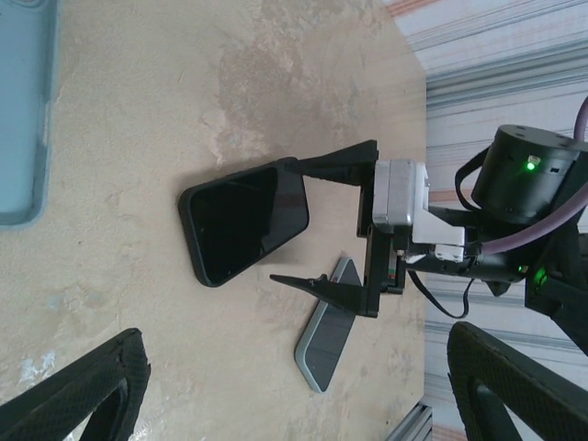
What distance separates the spot at pixel 189,51 from the camera, in centimetres? Roughly is fine.
25 centimeters

what is distance between the translucent light-blue case at 22,110 and the spot at pixel 153,239
Answer in centimetres. Roughly is fine.
10 centimeters

Looking at this photo, what's the depth of the spot at pixel 371,87, in centimetres? Roughly is fine.
54 centimeters

camera distance: the spot at pixel 571,260 less than the translucent light-blue case at 22,110? True or false?
false

